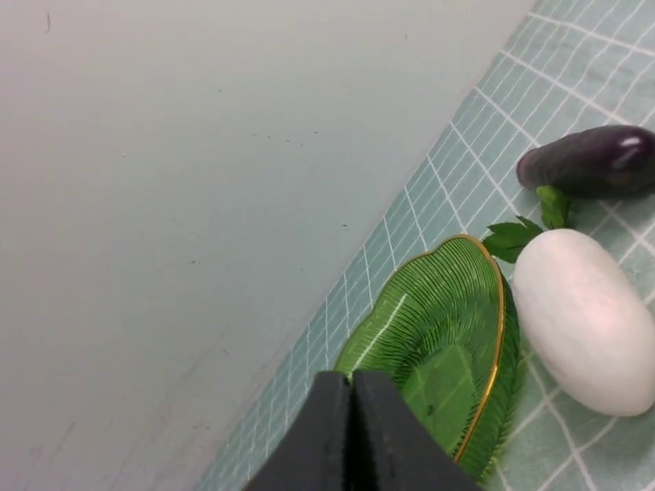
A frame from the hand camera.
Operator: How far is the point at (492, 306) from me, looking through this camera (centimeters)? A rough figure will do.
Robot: Roughly 43 centimeters.
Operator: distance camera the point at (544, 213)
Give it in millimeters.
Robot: Roughly 398 millimeters.
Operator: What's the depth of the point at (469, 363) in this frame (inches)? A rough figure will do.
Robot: Roughly 17 inches.
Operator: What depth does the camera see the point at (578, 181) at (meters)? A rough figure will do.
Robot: Roughly 0.38 meters.
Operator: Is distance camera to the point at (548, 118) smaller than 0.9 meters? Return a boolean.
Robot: True
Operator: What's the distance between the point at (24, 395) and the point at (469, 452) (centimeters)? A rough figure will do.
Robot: Roughly 80 centimeters.
